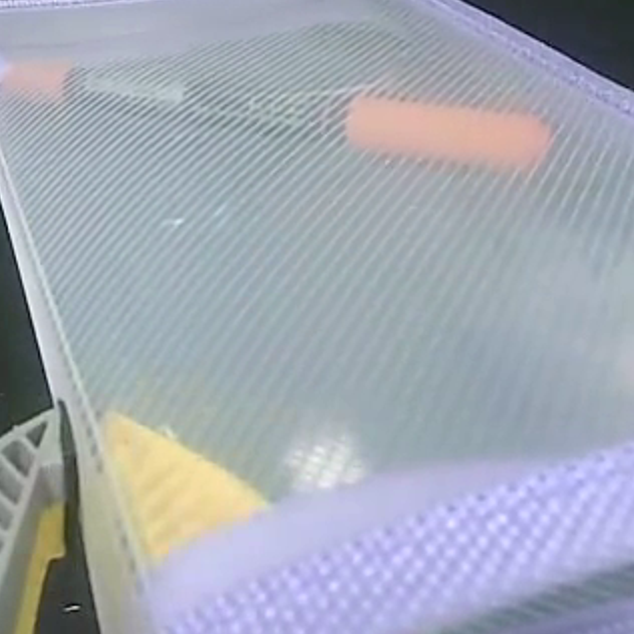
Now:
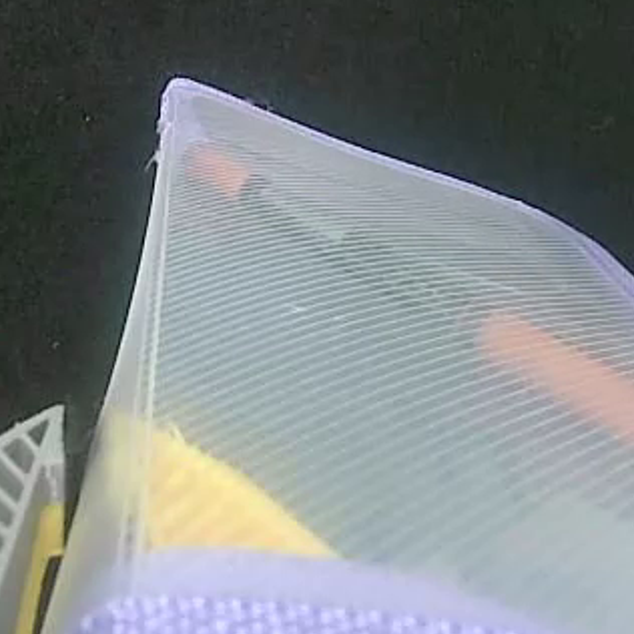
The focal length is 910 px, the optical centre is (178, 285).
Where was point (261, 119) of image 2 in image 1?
[51, 9]
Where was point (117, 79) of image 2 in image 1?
out of view
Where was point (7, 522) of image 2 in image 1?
on the gripper
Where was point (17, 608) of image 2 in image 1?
on the gripper
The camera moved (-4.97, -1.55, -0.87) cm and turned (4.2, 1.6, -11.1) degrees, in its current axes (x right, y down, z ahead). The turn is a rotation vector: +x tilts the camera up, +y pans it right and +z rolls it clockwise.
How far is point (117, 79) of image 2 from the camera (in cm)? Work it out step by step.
Match in image 1: out of view, so can't triangulate
Estimated depth ≈ 25.7 cm
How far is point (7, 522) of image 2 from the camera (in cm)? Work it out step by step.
Match in image 1: it moves with the camera, so can't triangulate
Estimated depth ≈ 10.6 cm
